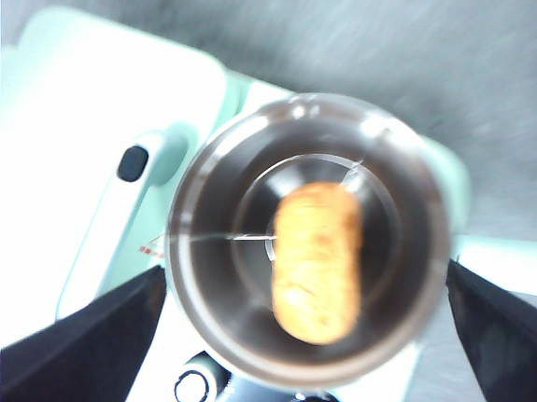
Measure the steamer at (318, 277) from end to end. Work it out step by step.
Real size: about 14.4 cm
Endpoints: (259, 109), (354, 378)
Apparent size = sqrt((354 - 259)^2 + (378 - 109)^2) = 285 px
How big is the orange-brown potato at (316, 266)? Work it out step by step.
Real size: about 8.5 cm
Endpoints: (315, 342), (318, 182)
Apparent size = sqrt((318 - 315)^2 + (342 - 182)^2) = 160 px
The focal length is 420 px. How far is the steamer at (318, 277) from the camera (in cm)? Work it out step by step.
Distance from the camera = focal length * real size / apparent size = 420 * 14.4 / 285 = 21.2 cm
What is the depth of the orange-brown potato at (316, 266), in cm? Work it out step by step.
Distance from the camera = focal length * real size / apparent size = 420 * 8.5 / 160 = 22.3 cm
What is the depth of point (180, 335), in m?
0.301
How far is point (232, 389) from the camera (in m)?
0.292
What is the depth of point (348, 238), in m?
0.220
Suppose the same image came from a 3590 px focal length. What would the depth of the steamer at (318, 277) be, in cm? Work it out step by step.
Distance from the camera = focal length * real size / apparent size = 3590 * 14.4 / 285 = 181.4 cm
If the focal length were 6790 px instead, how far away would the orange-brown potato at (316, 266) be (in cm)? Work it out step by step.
Distance from the camera = focal length * real size / apparent size = 6790 * 8.5 / 160 = 360.7 cm
